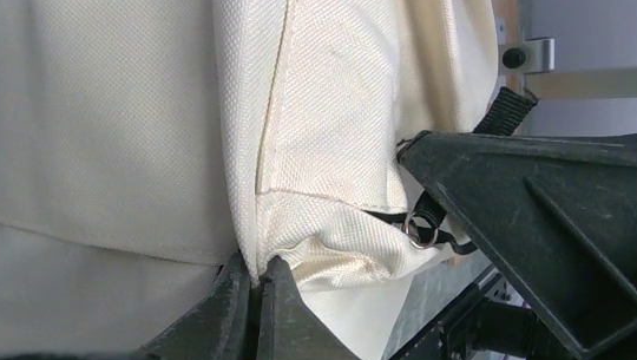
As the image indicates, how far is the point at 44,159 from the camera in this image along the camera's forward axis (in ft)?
0.486

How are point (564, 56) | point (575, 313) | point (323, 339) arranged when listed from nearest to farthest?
point (323, 339) < point (575, 313) < point (564, 56)

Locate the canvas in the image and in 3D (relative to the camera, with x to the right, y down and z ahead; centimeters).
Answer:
(306, 241), at (-0.4, 1.7, 14.1)

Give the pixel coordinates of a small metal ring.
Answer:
(424, 229)

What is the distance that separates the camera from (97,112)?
139 mm

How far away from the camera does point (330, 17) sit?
0.143 metres

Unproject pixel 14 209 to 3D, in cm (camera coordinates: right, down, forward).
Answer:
(-9.8, 0.9, 15.7)

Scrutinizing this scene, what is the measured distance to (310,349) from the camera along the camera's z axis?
7.9cm

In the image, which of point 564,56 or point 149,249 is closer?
point 149,249

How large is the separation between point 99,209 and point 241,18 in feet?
0.228

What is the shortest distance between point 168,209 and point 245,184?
30mm

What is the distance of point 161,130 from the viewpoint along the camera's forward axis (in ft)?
0.451

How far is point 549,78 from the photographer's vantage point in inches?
22.85

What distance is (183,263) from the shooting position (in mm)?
144

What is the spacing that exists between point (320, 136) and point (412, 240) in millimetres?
47

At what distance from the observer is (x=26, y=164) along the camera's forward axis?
15.1 centimetres

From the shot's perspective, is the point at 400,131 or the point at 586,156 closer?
the point at 586,156

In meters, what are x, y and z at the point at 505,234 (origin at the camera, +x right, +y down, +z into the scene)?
(0.057, 0.017, 0.159)

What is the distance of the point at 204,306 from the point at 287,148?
0.165 feet
